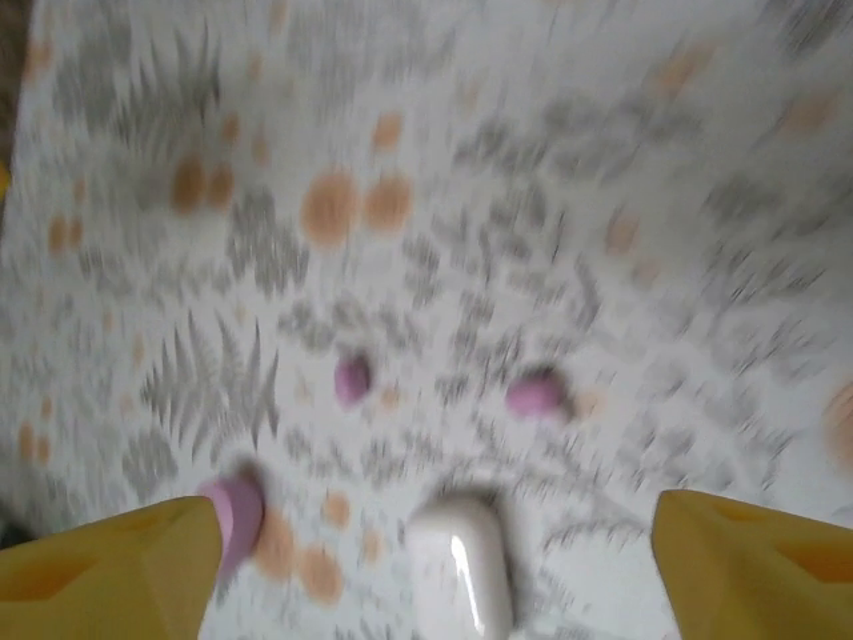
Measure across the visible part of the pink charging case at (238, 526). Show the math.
Physical span ≈ 4.7 cm
Edge pixels: (227, 478), (245, 557)
Span in pixels = √((245 - 227)² + (557 - 478)²) = 81 px
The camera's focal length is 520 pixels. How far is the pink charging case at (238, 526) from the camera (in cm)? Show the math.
Depth = focal length · physical span / span in pixels = 520 · 4.7 / 81 = 30.2 cm
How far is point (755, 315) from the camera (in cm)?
17.5
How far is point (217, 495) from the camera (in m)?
0.289
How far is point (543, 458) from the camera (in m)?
0.213
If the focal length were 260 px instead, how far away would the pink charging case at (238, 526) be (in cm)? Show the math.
Depth = focal length · physical span / span in pixels = 260 · 4.7 / 81 = 15.1 cm
